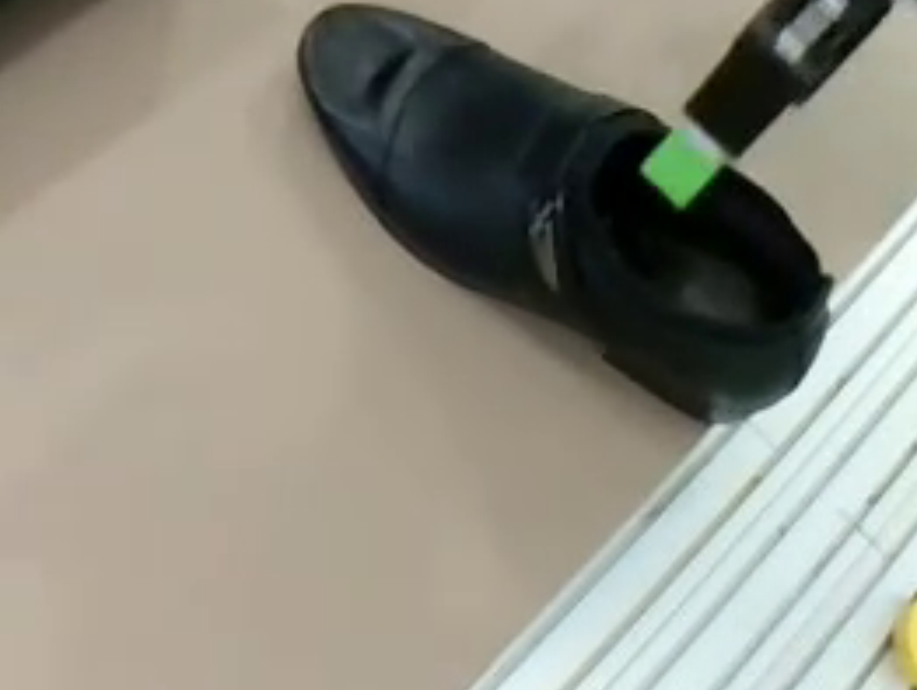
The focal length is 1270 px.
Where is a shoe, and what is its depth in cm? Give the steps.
Position in the image: (502, 173)
Edges: (500, 299), (612, 101)
Apparent size = sqrt((612 - 500)^2 + (299 - 101)^2) = 227 px
Actual size: about 9.8 cm
Depth = focal length * actual size / apparent size = 1270 * 9.8 / 227 = 54.8 cm
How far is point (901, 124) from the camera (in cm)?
65.3
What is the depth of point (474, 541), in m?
0.530
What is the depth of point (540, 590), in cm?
52.9
